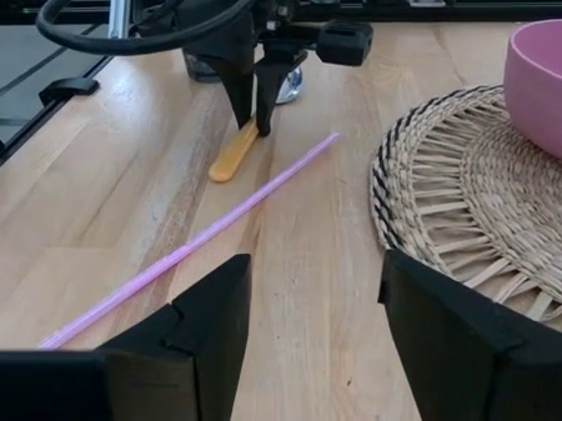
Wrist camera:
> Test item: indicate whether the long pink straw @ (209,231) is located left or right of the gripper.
left
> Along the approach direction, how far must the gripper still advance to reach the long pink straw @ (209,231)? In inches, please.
6.0
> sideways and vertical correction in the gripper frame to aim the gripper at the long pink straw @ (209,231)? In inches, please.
left: 2.2 / down: 2.4
